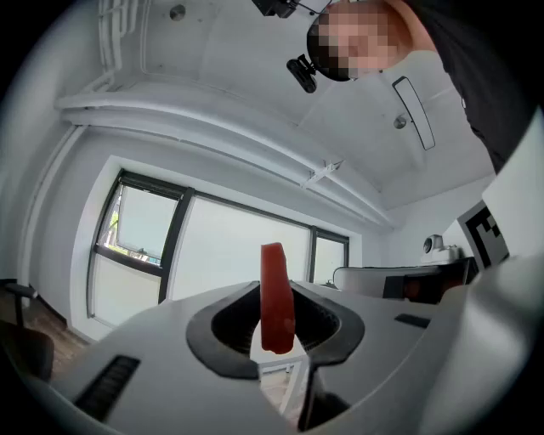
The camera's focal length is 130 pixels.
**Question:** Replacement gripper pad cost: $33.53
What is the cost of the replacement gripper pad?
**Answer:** The replacement gripper pad costs $33.53.

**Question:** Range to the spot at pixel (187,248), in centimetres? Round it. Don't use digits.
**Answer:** one hundred fourteen centimetres

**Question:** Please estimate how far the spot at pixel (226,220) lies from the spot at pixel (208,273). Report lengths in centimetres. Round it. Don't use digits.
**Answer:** sixty centimetres

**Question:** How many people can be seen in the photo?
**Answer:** One person

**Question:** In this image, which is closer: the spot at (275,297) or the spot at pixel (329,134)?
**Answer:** the spot at (275,297)

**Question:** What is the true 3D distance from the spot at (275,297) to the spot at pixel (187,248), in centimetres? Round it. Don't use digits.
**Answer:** one hundred forty centimetres

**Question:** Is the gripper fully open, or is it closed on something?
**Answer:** The gripper is closed on a reddish object.

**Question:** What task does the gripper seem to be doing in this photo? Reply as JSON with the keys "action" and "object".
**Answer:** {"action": "holding", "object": "reddish elongated item"}

